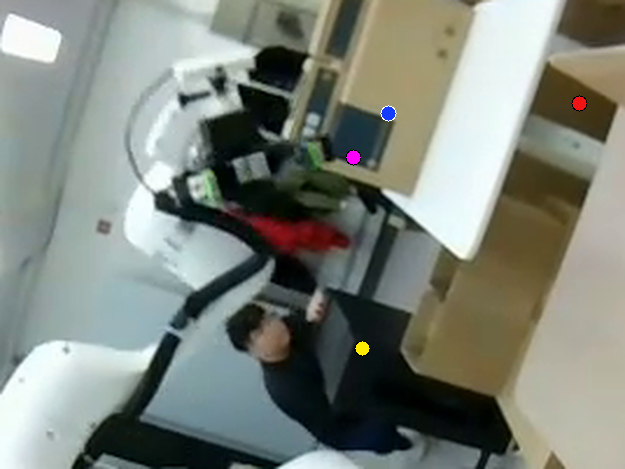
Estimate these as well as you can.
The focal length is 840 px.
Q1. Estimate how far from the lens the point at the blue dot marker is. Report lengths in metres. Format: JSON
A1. {"result_m": 2.23}

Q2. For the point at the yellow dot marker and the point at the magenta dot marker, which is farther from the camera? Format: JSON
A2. {"result": "point at the yellow dot marker"}

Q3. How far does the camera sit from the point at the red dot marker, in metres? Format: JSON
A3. {"result_m": 2.96}

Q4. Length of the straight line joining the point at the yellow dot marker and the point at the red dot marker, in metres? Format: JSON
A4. {"result_m": 1.18}

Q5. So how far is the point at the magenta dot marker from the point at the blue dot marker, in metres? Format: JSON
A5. {"result_m": 0.15}

